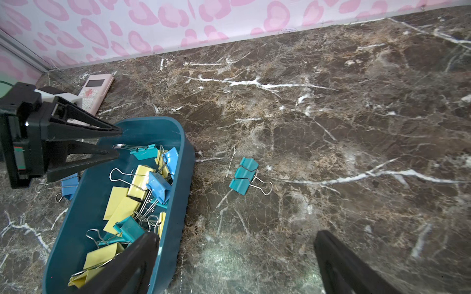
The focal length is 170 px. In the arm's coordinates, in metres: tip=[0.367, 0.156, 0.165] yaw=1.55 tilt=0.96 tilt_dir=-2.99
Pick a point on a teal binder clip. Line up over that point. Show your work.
Teal binder clip: pixel (247, 172)
Going straight down, the gripper lands at: (260, 240)
Offset right in the picture ≈ -0.012 m
Offset up in the picture ≈ 0.085 m
Picture right, in the arm's axes = (cos(yaw), sin(yaw)) = (cos(1.55), sin(1.55)) = (0.021, 1.000)
Picture up, in the arm's axes = (-sin(yaw), cos(yaw)) = (-1.000, 0.021)
Move = offset right × picture right + offset up × picture up = -0.012 × (0.021, 1.000) + 0.085 × (-1.000, 0.021) = (-0.085, -0.010) m
Target = tip + move = (0.367, 0.156) + (-0.085, -0.010) = (0.282, 0.146) m
Length of the move = √((-0.085)² + (-0.010)²) = 0.086 m
Lined up to begin with (within 0.02 m)? 0.086 ≥ 0.02, so no
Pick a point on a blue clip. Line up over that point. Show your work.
Blue clip: pixel (159, 185)
Going straight down, the gripper lands at: (260, 240)
Offset right in the picture ≈ -0.142 m
Offset up in the picture ≈ 0.067 m
Picture right, in the arm's axes = (cos(yaw), sin(yaw)) = (cos(1.55), sin(1.55)) = (0.021, 1.000)
Picture up, in the arm's axes = (-sin(yaw), cos(yaw)) = (-1.000, 0.021)
Move = offset right × picture right + offset up × picture up = -0.142 × (0.021, 1.000) + 0.067 × (-1.000, 0.021) = (-0.070, -0.141) m
Target = tip + move = (0.367, 0.156) + (-0.070, -0.141) = (0.297, 0.015) m
Length of the move = √((-0.070)² + (-0.141)²) = 0.157 m
Lined up to begin with (within 0.02 m)? 0.157 ≥ 0.02, so no
